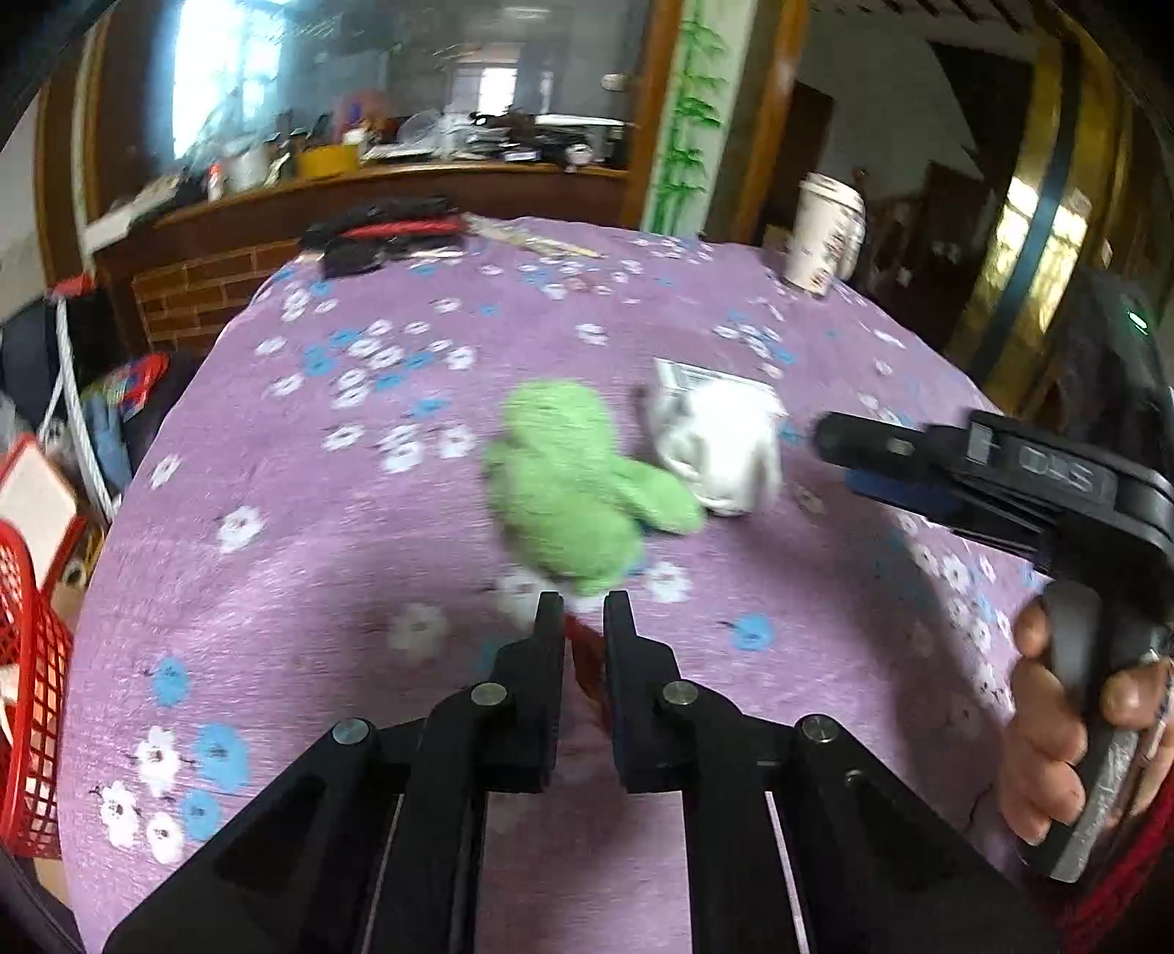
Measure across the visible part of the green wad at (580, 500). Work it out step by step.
Real size ≈ 7.2 cm
Endpoints: (503, 418), (637, 561)
Size in pixels = sqrt((637 - 503)^2 + (561 - 418)^2) = 196 px
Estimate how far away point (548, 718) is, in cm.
7.6
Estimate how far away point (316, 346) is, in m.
0.279
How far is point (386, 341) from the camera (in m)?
0.293
